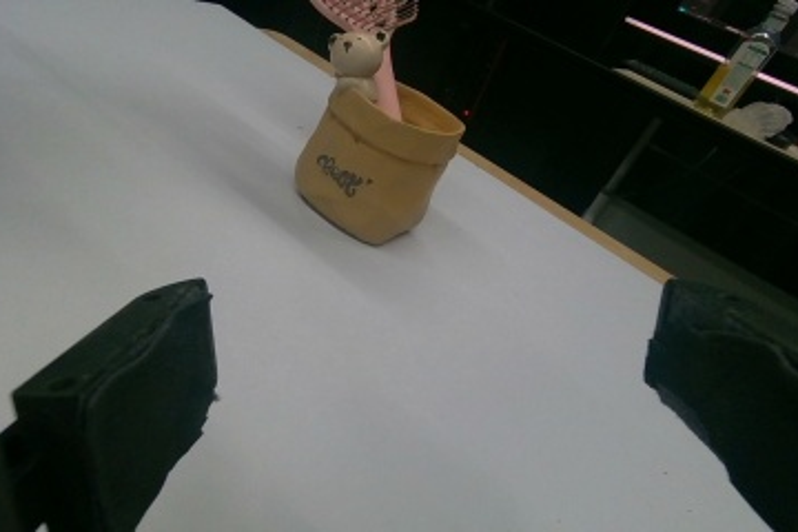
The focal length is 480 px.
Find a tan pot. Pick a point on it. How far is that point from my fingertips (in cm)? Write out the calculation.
Where the fingertips would meet: at (429, 294), depth ≈ 11.2 cm
Tan pot: at (373, 160), depth ≈ 25.9 cm
Ahead = object depth - fingertip depth = 25.9 - 11.2 = 14.7 cm
Right of the fingertips ≈ -1.8 cm
Down from the fingertips ≈ -6.3 cm
Total distance = √(ahead² + right² + down²) = √(14.7² + (-1.8)² + (-6.3)²) = 16.1 cm
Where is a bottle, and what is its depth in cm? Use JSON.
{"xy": [723, 89], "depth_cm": 108.5}
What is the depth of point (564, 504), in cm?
18.8
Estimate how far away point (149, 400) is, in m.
0.067
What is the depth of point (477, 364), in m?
0.238
